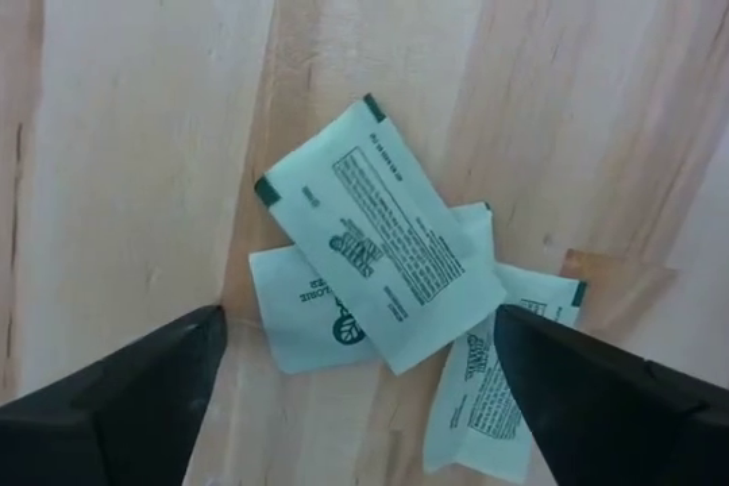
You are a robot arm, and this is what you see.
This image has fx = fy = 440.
Q1. Homework: in the wrist camera image, how far above or below the gripper axis is the packet at (377, 231)?
[a] down 2.3 cm
[b] up 2.3 cm
A1. b

Q2. Could you tell me how far to the left or right the packet at (377, 231) is from the fingers?
A2. Right 0.4 cm

Q3. Camera-to-packet at (377, 231) range?
[a] 6.5 cm
[b] 10.4 cm
[c] 4.0 cm
A3. b

